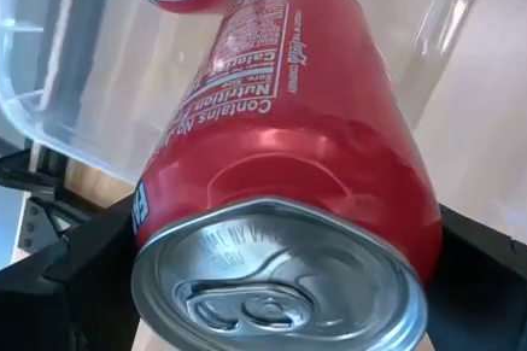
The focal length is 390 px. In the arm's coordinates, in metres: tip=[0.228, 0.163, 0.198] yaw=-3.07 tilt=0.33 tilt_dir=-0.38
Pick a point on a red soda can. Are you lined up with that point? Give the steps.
Red soda can: pixel (288, 228)
Where the gripper would land: (275, 206)
Error right in the image: about 0.011 m
Error up in the image: about 0.012 m (measured parallel to the ground, though from here the point appears below the landing spot)
Image right, in the arm's axes = (cos(yaw), sin(yaw)) = (cos(-3.07), sin(-3.07)) = (-0.997, -0.072)
Image up, in the arm's axes = (-sin(yaw), cos(yaw)) = (0.072, -0.997)
Move = error right * image right + error up * image up = 0.011 * (-0.997, -0.072) + 0.012 * (0.072, -0.997) = (-0.010, -0.013) m
Target = tip + move = (0.228, 0.163) + (-0.010, -0.013) = (0.218, 0.150) m
Distance to move = sqrt((-0.010)^2 + (-0.013)^2) = 0.016 m
Lined up (within 0.02 m)? 0.016 < 0.02, so yes
